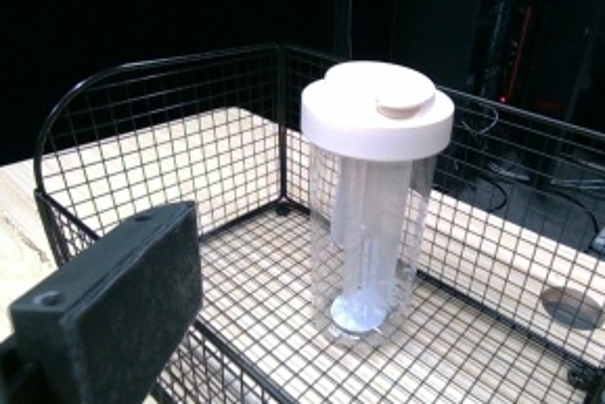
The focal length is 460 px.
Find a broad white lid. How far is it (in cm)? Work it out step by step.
Location: (377, 114)
Edges: (302, 110), (453, 110)
Apparent size = 453 − 302 = 151 px
True size ≈ 8.0 cm
Distance = focal length × true size ÷ apparent size = 460 × 8.0 ÷ 151 = 24.4 cm
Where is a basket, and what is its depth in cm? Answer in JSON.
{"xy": [467, 346], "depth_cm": 32.5}
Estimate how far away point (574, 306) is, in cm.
36.8
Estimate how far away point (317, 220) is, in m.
0.276
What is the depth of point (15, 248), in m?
0.385
